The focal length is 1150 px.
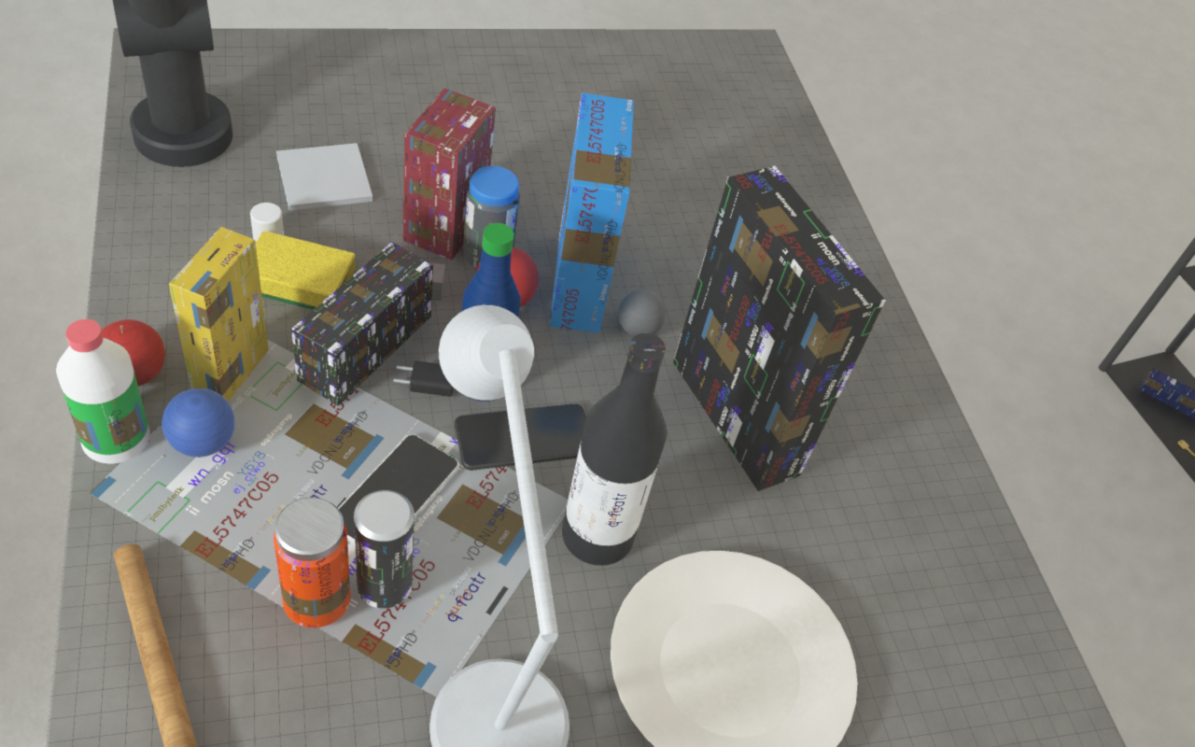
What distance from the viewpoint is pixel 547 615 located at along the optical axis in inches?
30.52

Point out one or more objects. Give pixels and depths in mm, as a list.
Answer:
- jar (488, 207): 1332 mm
- plate (732, 656): 1125 mm

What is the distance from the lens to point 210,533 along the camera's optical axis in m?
1.14

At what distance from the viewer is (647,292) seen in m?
1.35

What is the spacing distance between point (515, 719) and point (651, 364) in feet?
1.15

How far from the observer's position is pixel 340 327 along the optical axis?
1209 mm

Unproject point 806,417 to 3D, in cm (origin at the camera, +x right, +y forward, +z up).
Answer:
(21.3, 117.3, -4.5)

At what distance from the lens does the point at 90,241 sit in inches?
95.69

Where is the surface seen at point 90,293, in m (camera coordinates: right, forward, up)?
(-0.576, 1.305, 0.091)

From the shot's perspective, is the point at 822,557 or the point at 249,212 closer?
the point at 822,557

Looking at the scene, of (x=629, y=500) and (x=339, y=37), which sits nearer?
(x=629, y=500)

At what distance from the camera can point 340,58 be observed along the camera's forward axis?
163.8 cm

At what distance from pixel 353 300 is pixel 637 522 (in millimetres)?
390

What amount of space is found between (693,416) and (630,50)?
0.70 m

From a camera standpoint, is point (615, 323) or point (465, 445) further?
point (615, 323)

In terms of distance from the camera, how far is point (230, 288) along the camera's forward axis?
1.14 meters

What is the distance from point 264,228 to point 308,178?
4.93 inches

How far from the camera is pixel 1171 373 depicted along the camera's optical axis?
2.63 meters
